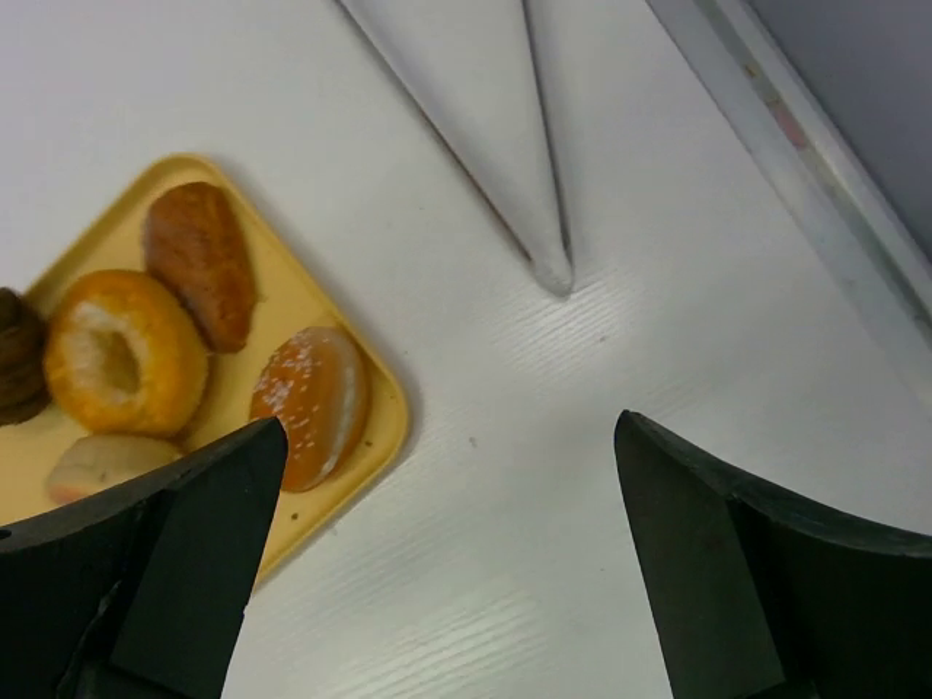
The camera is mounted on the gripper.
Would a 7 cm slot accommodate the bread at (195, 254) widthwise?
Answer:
yes
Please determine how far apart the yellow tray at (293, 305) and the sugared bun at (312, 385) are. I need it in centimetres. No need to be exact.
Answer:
7
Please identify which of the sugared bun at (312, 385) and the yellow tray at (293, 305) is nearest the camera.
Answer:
sugared bun
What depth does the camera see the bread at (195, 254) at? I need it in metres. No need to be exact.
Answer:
0.31
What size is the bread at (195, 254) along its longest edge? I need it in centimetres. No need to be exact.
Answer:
9
